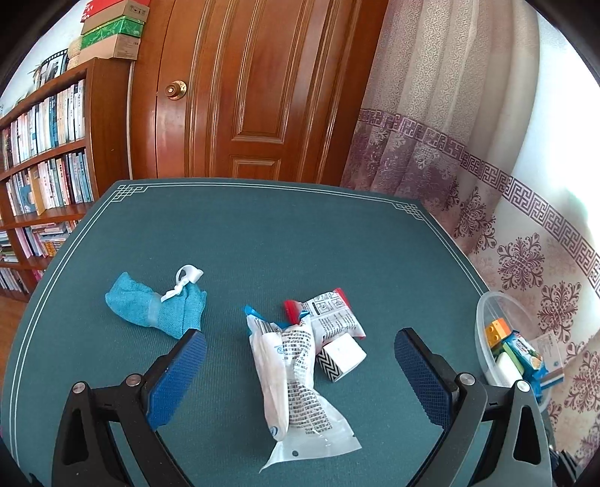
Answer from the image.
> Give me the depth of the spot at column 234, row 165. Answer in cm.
Somewhere near 75.9 cm.
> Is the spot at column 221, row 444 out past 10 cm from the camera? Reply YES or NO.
YES
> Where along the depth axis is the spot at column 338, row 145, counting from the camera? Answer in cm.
About 78.0 cm from the camera.
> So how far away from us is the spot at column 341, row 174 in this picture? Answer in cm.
The depth is 85.8 cm.
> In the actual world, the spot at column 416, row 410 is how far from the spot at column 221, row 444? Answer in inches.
I'd say 7.3 in.
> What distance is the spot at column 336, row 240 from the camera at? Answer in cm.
35.5 cm from the camera.
